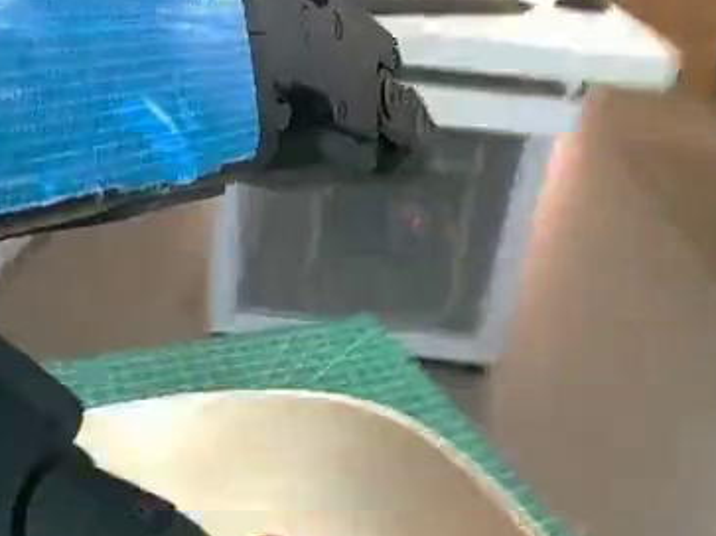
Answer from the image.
[request] What is the depth value of the spot at pixel <557, 44>? I need it in millimeters.
[reply] 1187mm.
[request] Which of the spot at pixel <555, 30> and the spot at pixel <277, 379> is the camera farther from?
[reply] The spot at pixel <555, 30>.
[request] How far does the spot at pixel <496, 22> sit from the spot at pixel <277, 379>? I need it in millimeters.
[reply] 983mm.
[request] The spot at pixel <557, 44> to the spot at pixel <452, 99>, how far? I need it in millimeters.
[reply] 169mm.
[request] Estimate the camera's range to the spot at pixel <496, 22>. I need it in millimeters.
[reply] 1276mm.
[request] Not the pixel distance, the real one: how far is the spot at pixel <425, 52> from the spot at pixel <582, 69>? I need it in millimeters.
[reply] 230mm.
[request] What's the depth to the spot at pixel <582, 69>? I need it in millimeters.
[reply] 1197mm.
[request] Give me the range from the camera to the spot at pixel <425, 52>. I need it in millimeters.
[reply] 1190mm.
